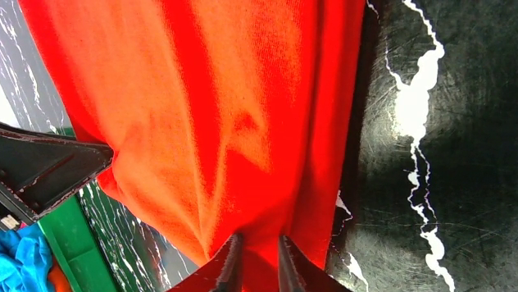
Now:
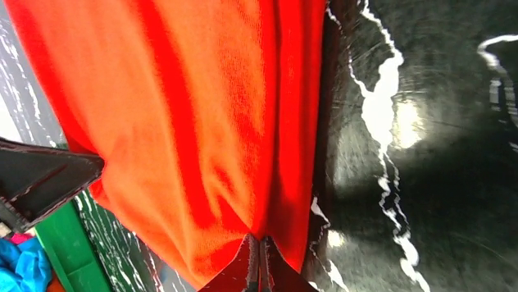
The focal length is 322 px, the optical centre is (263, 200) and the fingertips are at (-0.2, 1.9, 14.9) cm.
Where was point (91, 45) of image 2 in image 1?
[105, 28]
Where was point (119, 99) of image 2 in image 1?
[132, 85]
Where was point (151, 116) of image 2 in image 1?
[171, 103]
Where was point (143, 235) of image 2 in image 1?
[157, 225]
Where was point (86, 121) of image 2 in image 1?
[95, 108]
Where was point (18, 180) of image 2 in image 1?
[25, 171]
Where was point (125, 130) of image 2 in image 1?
[140, 117]
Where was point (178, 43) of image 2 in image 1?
[202, 26]
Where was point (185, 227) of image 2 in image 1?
[202, 216]
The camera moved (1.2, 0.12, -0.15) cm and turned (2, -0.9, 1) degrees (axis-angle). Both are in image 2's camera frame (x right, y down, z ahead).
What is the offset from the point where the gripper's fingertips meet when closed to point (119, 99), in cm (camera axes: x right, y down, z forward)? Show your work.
Match in image 1: (132, 85)
Lens distortion: small
Without the rotation = (132, 85) rotated by (-2, 0.9, -1) degrees = (137, 100)
Disparity in x = 137 - 119 = 18 px
Pixels from centre = 137 - 263 = -126 px
Depth = (focal length · move right - pixels from centre · move ahead) / disparity = (322 · 1.2 - (-126) · (-0.15)) / 18 = (386.4 - 18.9) / 18 = 367.5 / 18 = 20.4 cm
Right of the camera = (x - centre x) · depth / focal length = (119 - 263) · 20.4 / 322 = -9.1 cm
Down from the camera = (y - centre y) · depth / focal length = (99 - 200) · 20.4 / 322 = -6.4 cm
From the fingertips = (right, down, depth) - fingertips = (-9.1, -6.4, 20.4) - (-0.2, 1.9, 14.9) = (-8.9, -8.3, 5.5) cm
Between the fingers? no
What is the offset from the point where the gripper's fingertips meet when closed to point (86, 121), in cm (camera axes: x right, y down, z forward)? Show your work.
Match in image 1: (95, 108)
Lens distortion: small, but there's too little parallax to triangulate reliably
Depth by eye ≈ 23.9 cm
Right of the camera ≈ -13.3 cm
Down from the camera ≈ -5.9 cm
From the fingertips = (right, down, depth) - fingertips = (-13.3, -5.9, 23.9) - (-0.2, 1.9, 14.9) = (-13.1, -7.8, 9.0) cm
Between the fingers? no
